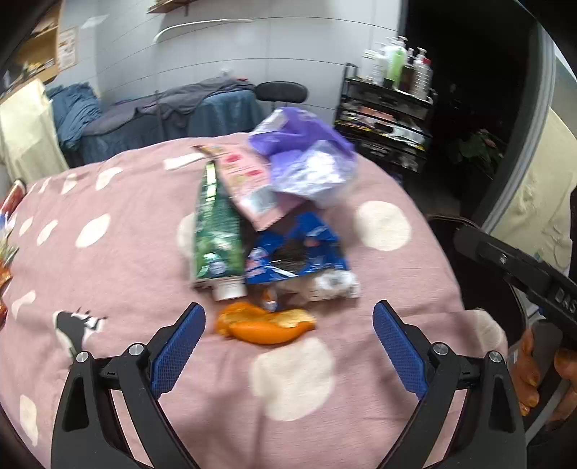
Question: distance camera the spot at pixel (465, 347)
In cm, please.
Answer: 12.2 centimeters.

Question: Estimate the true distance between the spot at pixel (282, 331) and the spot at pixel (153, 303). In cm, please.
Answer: 11.9 centimeters.

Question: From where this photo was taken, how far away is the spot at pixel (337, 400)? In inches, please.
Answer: 4.6 inches.

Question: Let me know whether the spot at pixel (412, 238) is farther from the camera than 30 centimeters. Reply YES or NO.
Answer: NO.

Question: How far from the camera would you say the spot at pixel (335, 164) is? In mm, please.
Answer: 182 millimeters.

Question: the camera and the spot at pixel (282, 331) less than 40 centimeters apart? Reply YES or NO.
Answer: YES.

